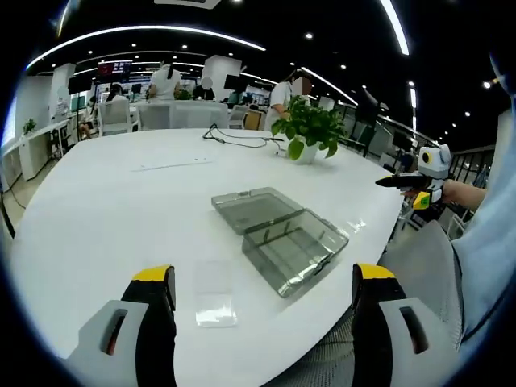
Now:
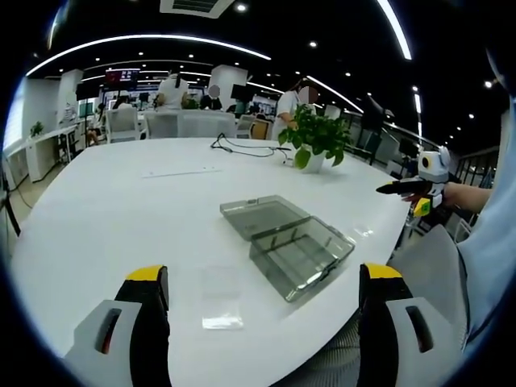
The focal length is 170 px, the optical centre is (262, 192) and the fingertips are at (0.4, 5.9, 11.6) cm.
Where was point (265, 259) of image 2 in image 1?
[258, 253]
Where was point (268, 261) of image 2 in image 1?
[261, 255]
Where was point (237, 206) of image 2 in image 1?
[229, 199]
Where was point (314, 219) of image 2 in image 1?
[307, 212]
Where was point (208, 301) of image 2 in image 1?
[202, 297]
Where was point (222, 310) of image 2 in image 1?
[216, 306]
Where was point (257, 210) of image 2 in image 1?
[250, 203]
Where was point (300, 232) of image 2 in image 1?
[293, 225]
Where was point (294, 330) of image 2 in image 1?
[289, 327]
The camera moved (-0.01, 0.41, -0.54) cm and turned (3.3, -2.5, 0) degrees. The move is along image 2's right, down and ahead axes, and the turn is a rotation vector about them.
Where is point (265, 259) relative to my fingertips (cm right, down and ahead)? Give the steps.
In image 1: (258, 253)
Lens distortion: small
Without the rotation = (258, 253) rotated by (-3.3, 2.5, 0) degrees = (265, 264)
Shift in y = 264 − 259 = 5 px, too small to triangulate
Estimated depth ≈ 22.5 cm
Right of the camera ≈ 0.5 cm
Down from the camera ≈ 9.3 cm
From the fingertips = (right, down, depth) − fingertips = (0.5, 9.3, 22.5) − (0.4, 5.9, 11.6) = (0.1, 3.4, 10.9) cm
Between the fingers? no
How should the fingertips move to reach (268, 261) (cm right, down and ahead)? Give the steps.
In image 1: (261, 255)
Lens distortion: small
Without the rotation = (261, 255) rotated by (-3.3, 2.5, 0) degrees = (268, 266)
Shift in y = 266 − 261 = 5 px, too small to triangulate
Estimated depth ≈ 22.0 cm
Right of the camera ≈ 0.9 cm
Down from the camera ≈ 9.5 cm
From the fingertips = (right, down, depth) − fingertips = (0.9, 9.5, 22.0) − (0.4, 5.9, 11.6) = (0.5, 3.6, 10.4) cm
Between the fingers? no
